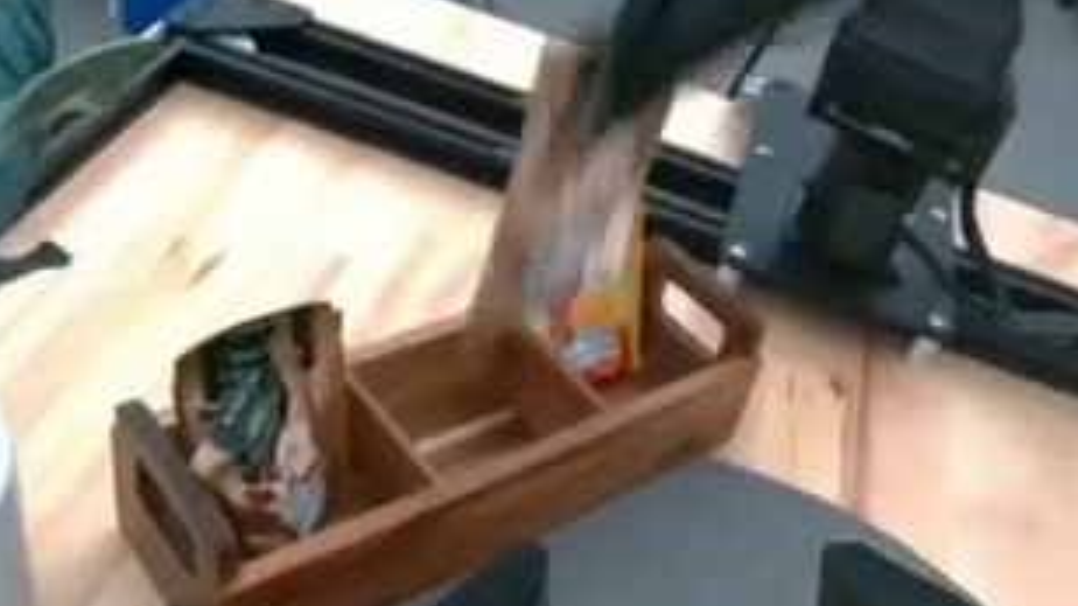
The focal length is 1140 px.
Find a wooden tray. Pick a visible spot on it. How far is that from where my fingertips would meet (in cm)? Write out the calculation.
Where the fingertips would meet: at (692, 604), depth ≈ 11.0 cm
Wooden tray: at (481, 408), depth ≈ 47.0 cm
Ahead = object depth − fingertip depth = 47.0 − 11.0 = 36.0 cm
Right of the fingertips ≈ -5.4 cm
Down from the fingertips ≈ -1.8 cm
Distance = √(ahead² + right² + down²) = √(36.0² + (-5.4)² + (-1.8)²) = 36.4 cm
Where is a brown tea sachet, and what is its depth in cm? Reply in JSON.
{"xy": [264, 415], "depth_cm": 36.4}
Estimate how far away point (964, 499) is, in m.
0.517
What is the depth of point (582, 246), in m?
0.271
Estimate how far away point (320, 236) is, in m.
0.538
